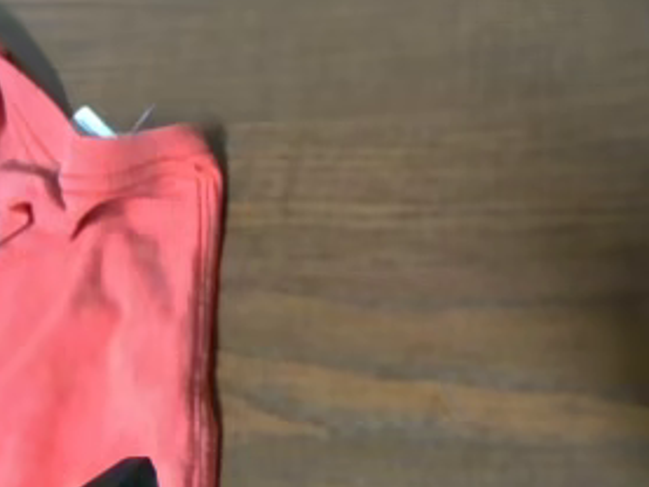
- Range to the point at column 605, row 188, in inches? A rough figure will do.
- Estimated at 11 in.
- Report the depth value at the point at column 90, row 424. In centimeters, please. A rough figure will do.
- It's about 29 cm away.
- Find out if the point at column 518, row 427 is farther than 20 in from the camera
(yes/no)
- No.
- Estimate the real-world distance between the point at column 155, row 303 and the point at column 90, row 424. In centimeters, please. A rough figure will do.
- roughly 5 cm
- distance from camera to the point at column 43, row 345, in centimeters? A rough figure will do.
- It's about 31 cm away.
